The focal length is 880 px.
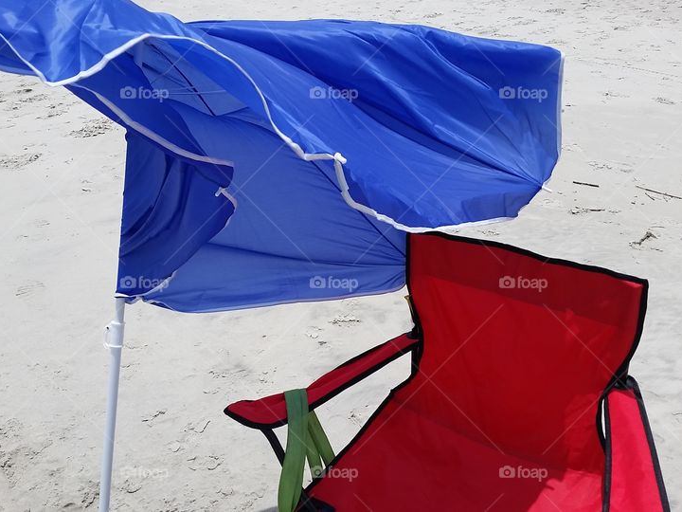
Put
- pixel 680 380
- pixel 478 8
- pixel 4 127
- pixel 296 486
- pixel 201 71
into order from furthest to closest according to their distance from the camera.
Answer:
pixel 478 8 > pixel 4 127 > pixel 680 380 > pixel 296 486 > pixel 201 71

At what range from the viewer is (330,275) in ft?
9.45

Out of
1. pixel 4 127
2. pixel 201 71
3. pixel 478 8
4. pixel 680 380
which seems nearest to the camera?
pixel 201 71

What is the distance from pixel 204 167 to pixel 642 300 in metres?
1.26

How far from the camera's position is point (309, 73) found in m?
2.35

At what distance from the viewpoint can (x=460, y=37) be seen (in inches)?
100

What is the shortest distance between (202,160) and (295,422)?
2.65 ft

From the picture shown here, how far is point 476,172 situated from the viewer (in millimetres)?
2353

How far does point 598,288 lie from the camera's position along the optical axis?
2564 millimetres

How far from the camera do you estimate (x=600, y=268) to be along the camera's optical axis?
8.38 ft

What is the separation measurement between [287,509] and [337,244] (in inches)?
33.4

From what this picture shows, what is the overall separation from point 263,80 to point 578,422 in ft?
4.54

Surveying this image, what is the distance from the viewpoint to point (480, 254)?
109 inches

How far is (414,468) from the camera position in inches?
106

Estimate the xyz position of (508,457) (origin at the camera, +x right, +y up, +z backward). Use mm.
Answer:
(517, -623, -2735)

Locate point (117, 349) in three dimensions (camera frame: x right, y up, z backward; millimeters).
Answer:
(-612, -256, -2397)

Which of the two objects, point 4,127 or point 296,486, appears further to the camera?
point 4,127

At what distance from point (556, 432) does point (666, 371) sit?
89 cm

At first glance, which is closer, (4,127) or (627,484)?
(627,484)

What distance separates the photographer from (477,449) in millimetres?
2773

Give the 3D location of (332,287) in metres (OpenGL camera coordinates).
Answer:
(-0.03, -0.10, -2.88)

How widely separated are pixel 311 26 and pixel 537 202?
8.09 ft

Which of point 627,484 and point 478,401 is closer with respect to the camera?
point 627,484
